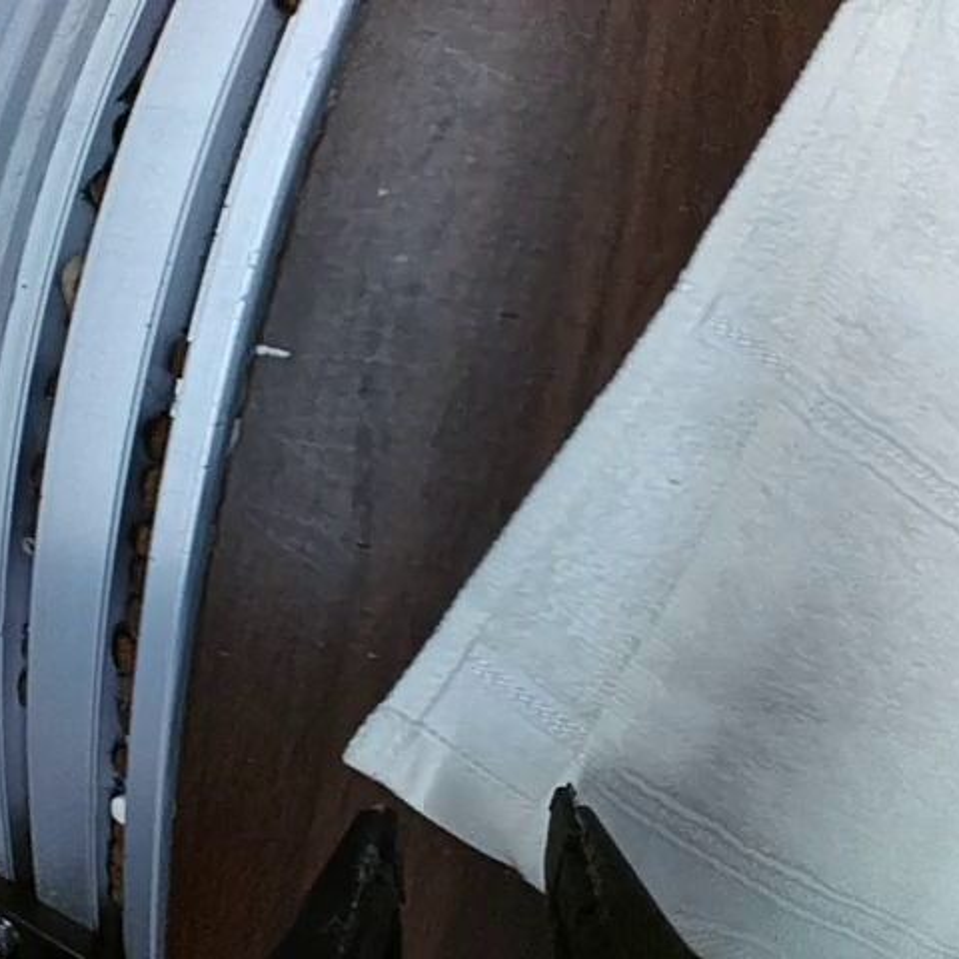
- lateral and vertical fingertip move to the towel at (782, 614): right: 2 inches, up: 1 inch
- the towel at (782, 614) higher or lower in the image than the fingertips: higher
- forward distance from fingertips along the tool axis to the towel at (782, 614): 1 inch
